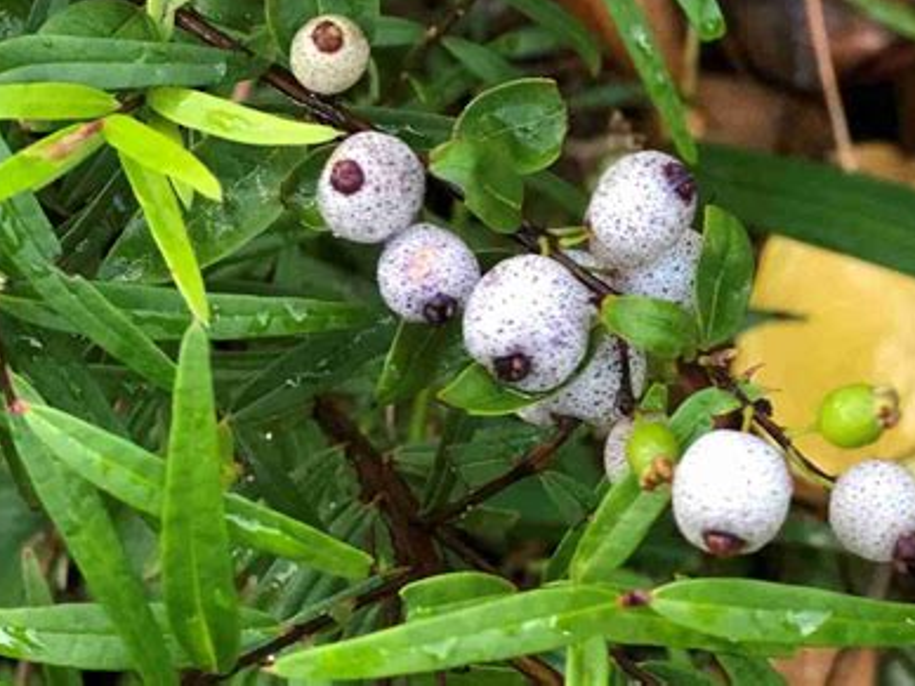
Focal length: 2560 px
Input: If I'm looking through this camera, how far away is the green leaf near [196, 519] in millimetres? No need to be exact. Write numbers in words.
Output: One hundred ninety-five millimetres.
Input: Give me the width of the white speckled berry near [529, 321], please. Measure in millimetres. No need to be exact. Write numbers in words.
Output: Ten millimetres.
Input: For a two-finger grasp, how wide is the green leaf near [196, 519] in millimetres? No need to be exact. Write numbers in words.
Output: Five millimetres.
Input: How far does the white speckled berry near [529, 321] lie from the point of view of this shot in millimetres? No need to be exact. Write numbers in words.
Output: One hundred ninety-six millimetres.
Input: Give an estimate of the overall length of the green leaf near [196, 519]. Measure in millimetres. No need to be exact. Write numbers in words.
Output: Twenty-six millimetres.
